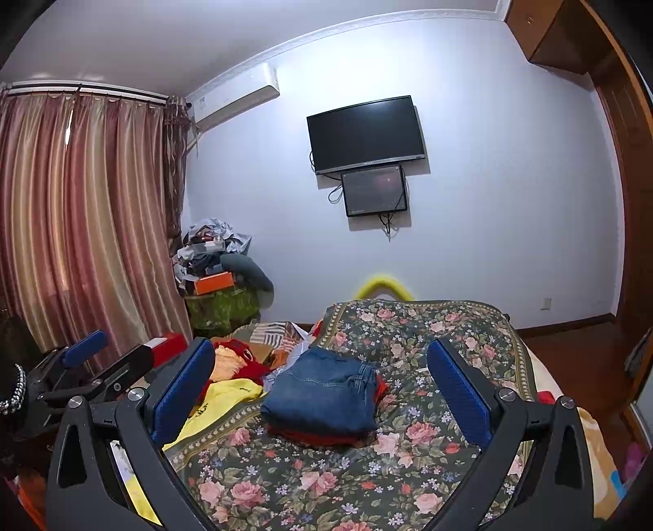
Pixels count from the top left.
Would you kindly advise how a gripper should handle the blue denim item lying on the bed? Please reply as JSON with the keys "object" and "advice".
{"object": "blue denim item", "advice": "Grip the folded layers together firmly and lift slowly so that it stays folded, taking care not to catch the cover underneath."}
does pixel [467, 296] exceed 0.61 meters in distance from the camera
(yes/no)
yes
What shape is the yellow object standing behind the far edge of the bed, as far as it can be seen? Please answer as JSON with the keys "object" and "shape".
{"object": "yellow object behind the bed", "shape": "curved arch"}
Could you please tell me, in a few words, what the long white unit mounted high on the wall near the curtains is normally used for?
Cooling the room's air
